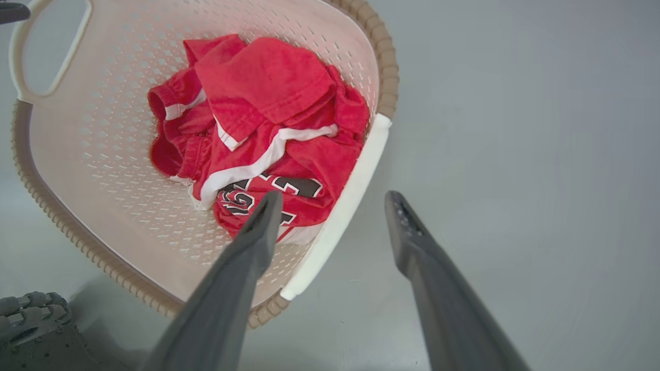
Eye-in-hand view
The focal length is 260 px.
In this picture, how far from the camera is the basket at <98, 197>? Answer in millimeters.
233 millimeters
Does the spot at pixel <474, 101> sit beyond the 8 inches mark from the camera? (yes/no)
yes
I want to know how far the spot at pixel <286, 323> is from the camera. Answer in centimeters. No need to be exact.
31 centimeters
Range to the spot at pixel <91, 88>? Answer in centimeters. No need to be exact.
25 centimeters
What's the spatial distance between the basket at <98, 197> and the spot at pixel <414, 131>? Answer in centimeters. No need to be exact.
33 centimeters
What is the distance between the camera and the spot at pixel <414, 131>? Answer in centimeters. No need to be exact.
30 centimeters
